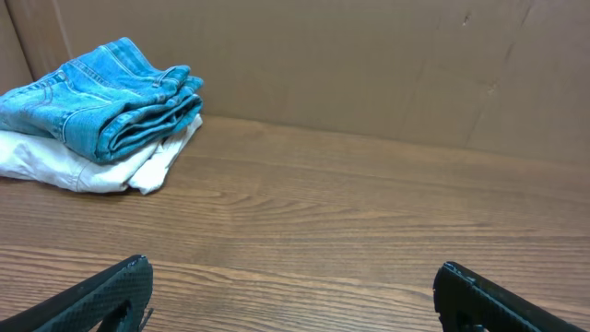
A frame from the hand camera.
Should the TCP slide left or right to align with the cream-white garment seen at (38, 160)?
I'm going with left.
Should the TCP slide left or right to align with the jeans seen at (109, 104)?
I'm going with left.
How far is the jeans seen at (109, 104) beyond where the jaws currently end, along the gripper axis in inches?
It's 10.6 inches.
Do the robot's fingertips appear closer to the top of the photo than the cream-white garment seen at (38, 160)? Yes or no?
No.
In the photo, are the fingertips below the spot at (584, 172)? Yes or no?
Yes.
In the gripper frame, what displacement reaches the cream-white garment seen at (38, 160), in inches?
You'd move 12.0 inches to the left, 2.9 inches down and 9.7 inches forward.
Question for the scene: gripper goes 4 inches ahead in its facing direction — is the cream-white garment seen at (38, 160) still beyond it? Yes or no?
Yes
